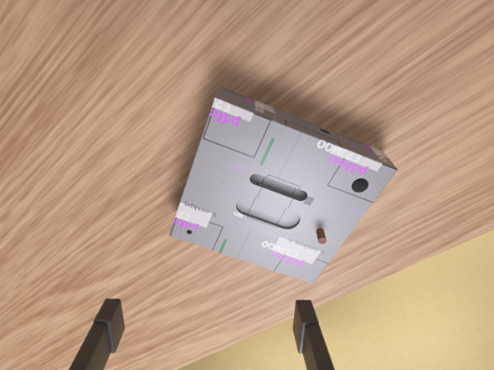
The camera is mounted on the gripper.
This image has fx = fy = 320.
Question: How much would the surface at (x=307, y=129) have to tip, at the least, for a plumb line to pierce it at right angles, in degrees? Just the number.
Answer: 90

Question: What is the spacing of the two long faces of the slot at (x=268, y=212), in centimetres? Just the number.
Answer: 2

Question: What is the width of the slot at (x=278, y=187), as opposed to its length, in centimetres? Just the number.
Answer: 1

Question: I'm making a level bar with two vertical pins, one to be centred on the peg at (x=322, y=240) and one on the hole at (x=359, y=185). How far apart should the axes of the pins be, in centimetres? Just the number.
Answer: 5

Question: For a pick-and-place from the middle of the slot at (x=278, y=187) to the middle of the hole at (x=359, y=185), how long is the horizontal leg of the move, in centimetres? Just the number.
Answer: 6

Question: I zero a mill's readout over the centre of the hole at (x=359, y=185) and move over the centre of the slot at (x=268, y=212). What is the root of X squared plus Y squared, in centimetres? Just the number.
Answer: 7

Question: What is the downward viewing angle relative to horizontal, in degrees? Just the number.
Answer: 61

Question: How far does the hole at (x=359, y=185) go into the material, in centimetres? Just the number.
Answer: 2

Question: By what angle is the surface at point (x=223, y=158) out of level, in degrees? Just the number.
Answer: 0

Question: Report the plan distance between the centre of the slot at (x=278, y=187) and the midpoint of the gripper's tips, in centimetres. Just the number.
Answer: 4

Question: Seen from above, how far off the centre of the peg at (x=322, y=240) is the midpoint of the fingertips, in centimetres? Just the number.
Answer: 8

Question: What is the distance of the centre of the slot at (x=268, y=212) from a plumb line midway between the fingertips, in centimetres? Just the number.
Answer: 4

